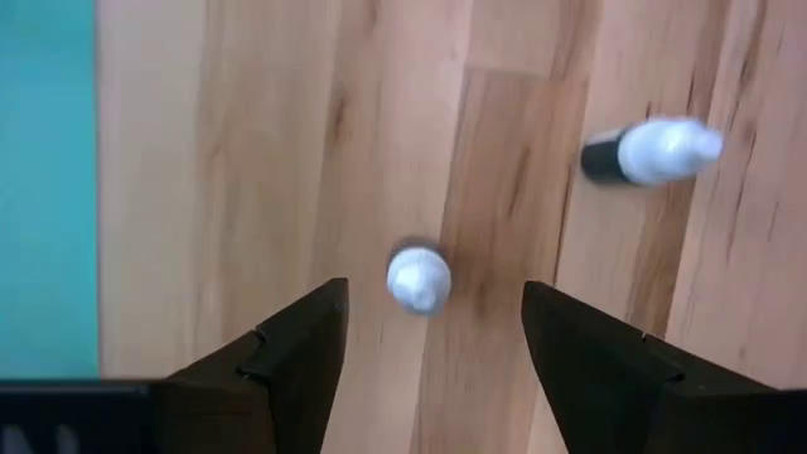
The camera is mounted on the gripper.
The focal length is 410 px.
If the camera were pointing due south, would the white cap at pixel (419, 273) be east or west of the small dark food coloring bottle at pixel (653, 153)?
East

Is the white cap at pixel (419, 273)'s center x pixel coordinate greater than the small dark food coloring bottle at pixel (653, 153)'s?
No

